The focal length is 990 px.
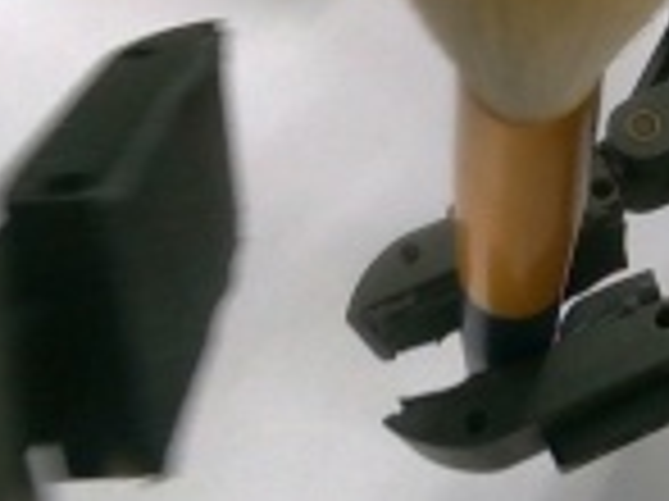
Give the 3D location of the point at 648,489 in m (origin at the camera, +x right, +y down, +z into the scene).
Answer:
(0.079, 0.060, 0.245)

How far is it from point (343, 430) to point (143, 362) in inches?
6.10

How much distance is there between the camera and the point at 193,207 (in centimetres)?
9.9

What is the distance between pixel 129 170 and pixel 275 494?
15.4 cm

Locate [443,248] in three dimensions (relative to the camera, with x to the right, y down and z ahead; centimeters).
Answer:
(1.6, 0.0, 14.2)

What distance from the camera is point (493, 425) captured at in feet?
0.428

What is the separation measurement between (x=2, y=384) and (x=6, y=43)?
227mm

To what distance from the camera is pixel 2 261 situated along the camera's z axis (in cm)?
8.3

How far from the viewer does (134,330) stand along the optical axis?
0.085 meters

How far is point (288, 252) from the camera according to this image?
0.851 ft

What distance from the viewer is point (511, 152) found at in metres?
0.097

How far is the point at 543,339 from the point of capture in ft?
0.433

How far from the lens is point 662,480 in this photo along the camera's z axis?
0.811 ft

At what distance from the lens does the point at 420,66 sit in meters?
0.304

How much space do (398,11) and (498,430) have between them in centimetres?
21.0

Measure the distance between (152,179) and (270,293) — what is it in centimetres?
16.5

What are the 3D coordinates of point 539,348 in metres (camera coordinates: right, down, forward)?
(0.028, 0.013, 0.133)

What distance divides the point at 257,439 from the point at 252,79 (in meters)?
0.108
